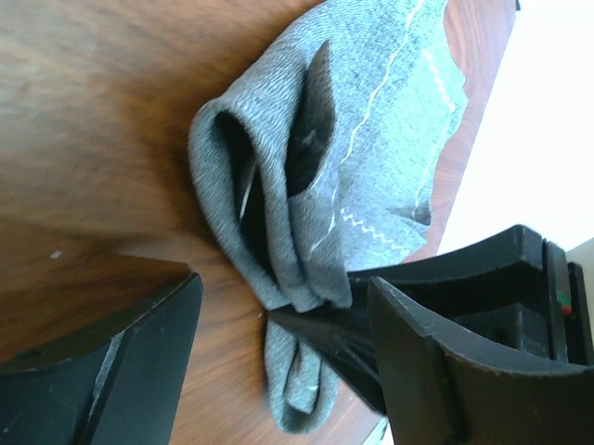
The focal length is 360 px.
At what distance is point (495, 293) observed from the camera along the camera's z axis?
0.476 ft

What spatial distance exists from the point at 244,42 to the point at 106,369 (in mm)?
117

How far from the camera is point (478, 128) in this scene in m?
0.551

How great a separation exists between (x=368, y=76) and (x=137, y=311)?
0.519 ft

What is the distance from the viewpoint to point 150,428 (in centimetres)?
9.9

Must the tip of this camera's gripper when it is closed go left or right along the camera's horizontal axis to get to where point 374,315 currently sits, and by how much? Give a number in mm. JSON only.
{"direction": "right", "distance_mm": 34}

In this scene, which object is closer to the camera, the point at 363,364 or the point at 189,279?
the point at 189,279

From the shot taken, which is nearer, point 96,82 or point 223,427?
point 96,82

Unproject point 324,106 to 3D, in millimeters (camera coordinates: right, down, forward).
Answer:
(7, -40, 121)

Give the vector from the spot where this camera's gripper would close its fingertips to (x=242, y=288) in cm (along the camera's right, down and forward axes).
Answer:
(-2.2, 0.7, 3.3)

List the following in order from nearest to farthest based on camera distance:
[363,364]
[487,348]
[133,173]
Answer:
[487,348] < [133,173] < [363,364]

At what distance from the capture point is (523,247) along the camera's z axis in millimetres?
137

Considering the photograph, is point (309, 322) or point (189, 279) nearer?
point (189, 279)

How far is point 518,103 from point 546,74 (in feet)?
0.173

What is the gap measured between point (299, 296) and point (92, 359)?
0.099 meters

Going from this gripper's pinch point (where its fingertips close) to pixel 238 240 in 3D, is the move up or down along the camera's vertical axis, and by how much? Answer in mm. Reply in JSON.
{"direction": "up", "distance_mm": 19}

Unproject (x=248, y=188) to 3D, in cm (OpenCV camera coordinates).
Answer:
(-2.0, -1.4, 13.3)

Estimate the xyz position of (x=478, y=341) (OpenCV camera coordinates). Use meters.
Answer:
(0.041, 0.027, 0.083)

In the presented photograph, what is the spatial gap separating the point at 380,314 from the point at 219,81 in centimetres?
10.1

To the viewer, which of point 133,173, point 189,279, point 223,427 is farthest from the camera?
point 223,427

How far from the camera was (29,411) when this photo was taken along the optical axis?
54 millimetres

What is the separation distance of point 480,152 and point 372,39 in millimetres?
493

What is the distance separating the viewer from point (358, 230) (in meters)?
0.250

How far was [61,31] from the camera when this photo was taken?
0.087 meters

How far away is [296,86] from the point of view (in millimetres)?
119

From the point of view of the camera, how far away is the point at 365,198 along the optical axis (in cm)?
24.9

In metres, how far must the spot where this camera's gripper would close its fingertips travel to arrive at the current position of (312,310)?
0.033
